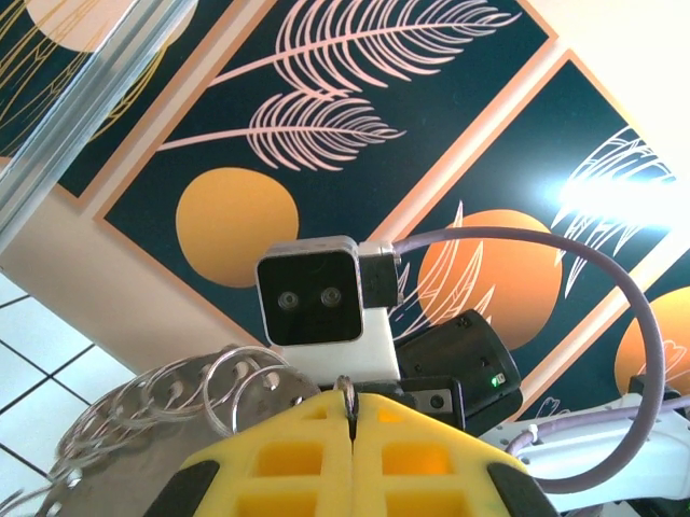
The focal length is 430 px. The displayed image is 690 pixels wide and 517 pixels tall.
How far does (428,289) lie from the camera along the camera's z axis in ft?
2.157

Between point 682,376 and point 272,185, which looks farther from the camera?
point 682,376

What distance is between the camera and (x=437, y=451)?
70mm

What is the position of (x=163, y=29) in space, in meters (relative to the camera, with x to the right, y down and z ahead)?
(-0.236, -0.304, 0.556)

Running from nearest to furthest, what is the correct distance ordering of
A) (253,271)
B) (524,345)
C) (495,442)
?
(495,442) < (253,271) < (524,345)

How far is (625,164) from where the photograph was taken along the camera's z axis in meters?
0.630

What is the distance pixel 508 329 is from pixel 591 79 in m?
0.387

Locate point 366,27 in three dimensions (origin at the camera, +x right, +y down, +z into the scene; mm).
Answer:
(31, -318, 577)

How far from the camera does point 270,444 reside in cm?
7.1

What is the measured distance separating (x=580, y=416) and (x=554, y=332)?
0.393 meters

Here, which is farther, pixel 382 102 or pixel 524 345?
pixel 524 345

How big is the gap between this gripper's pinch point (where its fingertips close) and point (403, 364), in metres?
0.166

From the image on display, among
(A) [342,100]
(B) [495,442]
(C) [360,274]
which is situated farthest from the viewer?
(A) [342,100]

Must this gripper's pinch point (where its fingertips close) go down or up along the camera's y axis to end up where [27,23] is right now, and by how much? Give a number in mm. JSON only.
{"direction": "up", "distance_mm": 270}

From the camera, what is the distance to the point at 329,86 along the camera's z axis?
0.591m

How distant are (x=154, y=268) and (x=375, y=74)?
1.390 feet

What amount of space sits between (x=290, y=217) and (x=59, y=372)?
0.343 meters

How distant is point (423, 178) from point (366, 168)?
0.085 meters

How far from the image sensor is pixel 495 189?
0.630 m

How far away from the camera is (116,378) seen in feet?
1.763

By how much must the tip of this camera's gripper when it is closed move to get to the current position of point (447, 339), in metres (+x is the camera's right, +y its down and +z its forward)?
(0.061, 0.013, 0.161)

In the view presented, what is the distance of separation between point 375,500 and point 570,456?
11.87 inches

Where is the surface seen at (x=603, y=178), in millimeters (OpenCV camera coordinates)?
(390, -124, 633)

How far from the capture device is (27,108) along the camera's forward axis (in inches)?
19.96

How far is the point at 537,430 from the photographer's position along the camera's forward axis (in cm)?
31.1

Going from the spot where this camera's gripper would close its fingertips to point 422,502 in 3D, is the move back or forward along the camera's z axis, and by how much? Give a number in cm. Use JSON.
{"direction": "back", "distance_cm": 3.5}

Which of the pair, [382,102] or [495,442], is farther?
[382,102]
